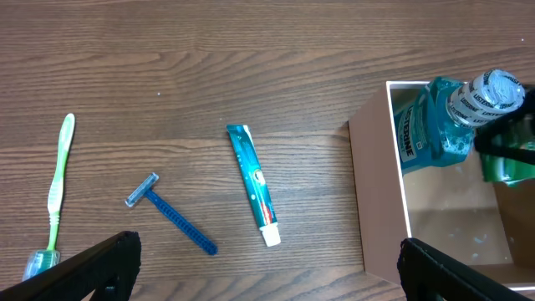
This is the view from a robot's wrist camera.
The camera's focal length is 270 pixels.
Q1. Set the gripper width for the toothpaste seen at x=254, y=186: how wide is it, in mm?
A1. 23 mm

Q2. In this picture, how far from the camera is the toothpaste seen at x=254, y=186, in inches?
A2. 11.9 in

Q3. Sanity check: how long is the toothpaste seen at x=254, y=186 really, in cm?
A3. 14.4 cm

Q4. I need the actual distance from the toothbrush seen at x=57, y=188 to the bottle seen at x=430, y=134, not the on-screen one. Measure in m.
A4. 0.383 m

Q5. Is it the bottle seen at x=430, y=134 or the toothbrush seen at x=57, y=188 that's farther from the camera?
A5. the toothbrush

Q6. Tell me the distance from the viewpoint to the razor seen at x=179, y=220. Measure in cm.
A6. 29.9 cm

